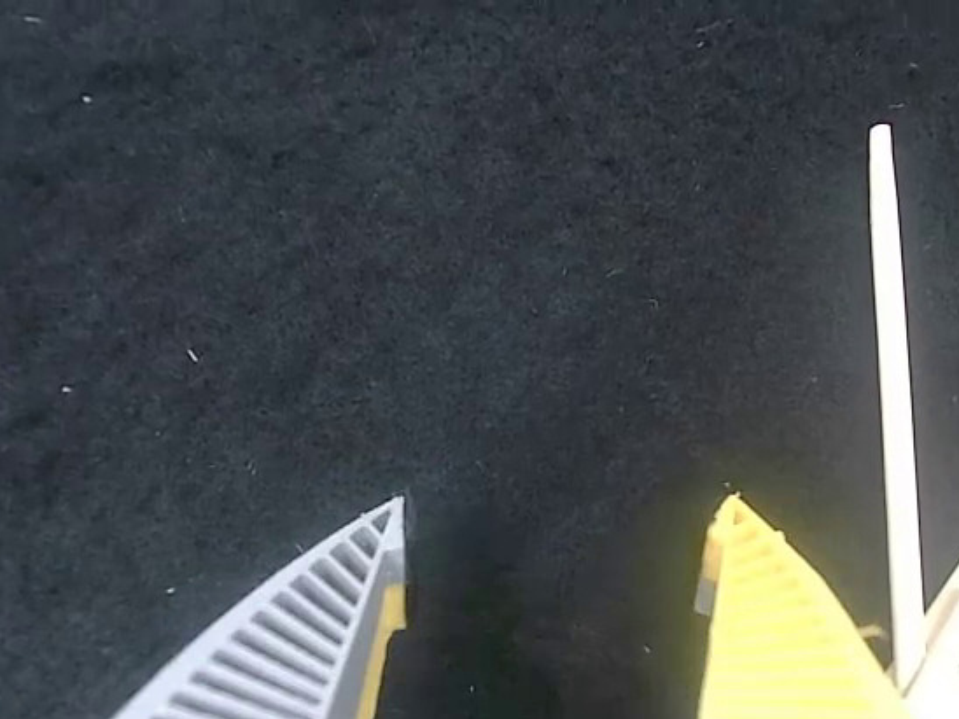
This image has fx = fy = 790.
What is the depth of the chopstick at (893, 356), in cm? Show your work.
Actual span ≈ 12.7 cm
Edges: (881, 124), (911, 682)
Span in the image = √((911 - 881)² + (682 - 124)²) = 559 px
Distance from the camera = focal length · actual span / span in the image = 790 · 12.7 / 559 = 17.9 cm
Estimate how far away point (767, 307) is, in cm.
17.5
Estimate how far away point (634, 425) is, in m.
0.163
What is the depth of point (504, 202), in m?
0.169
